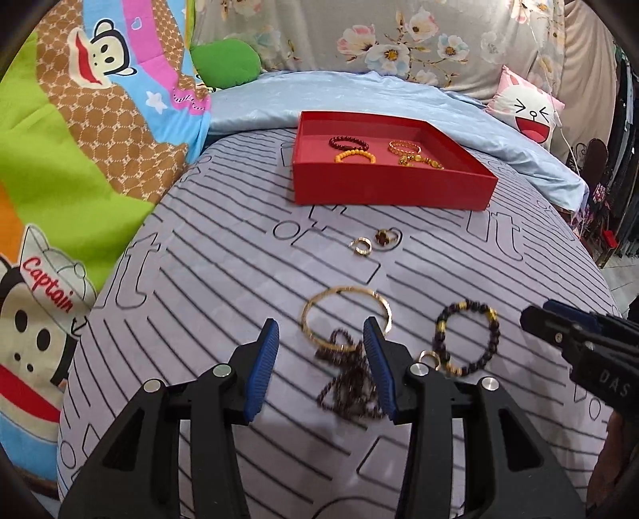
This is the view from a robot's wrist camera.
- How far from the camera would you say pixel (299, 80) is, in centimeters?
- around 81.2 centimeters
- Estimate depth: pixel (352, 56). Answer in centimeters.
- around 85.7 centimeters
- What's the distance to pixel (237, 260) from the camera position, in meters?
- around 0.201 meters
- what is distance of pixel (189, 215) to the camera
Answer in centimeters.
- around 24.3 centimeters
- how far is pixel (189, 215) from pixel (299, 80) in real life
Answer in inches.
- around 35.2 inches
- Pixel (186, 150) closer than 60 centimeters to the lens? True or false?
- true
